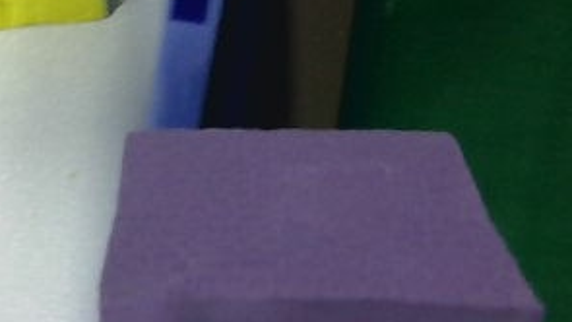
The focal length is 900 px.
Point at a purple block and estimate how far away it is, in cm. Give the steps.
Position in the image: (324, 317)
Edges: (101, 313), (540, 313)
Size in the image = 540 - 101 = 439 px
Actual size: about 5.3 cm
Distance from the camera = focal length * actual size / size in the image = 900 * 5.3 / 439 = 10.9 cm
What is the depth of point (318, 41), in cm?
33.9
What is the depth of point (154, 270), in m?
0.113
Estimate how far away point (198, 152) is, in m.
0.139
